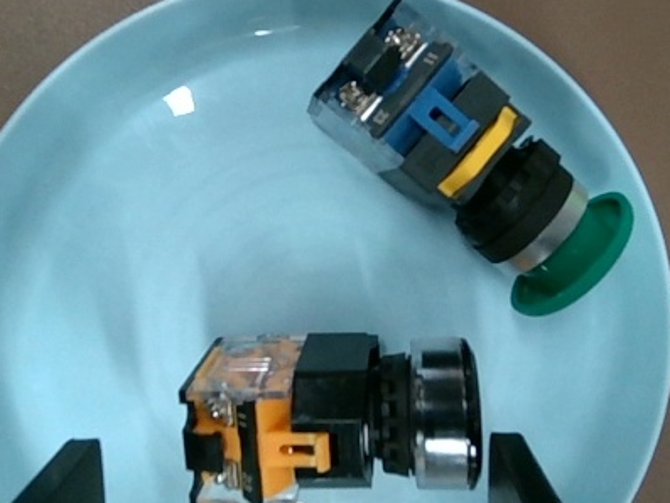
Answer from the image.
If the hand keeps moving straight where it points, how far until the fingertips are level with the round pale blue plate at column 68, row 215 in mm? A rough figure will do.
Approximately 14 millimeters.

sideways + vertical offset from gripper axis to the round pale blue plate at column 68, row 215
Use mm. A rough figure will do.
Left: 62 millimeters, up: 58 millimeters.

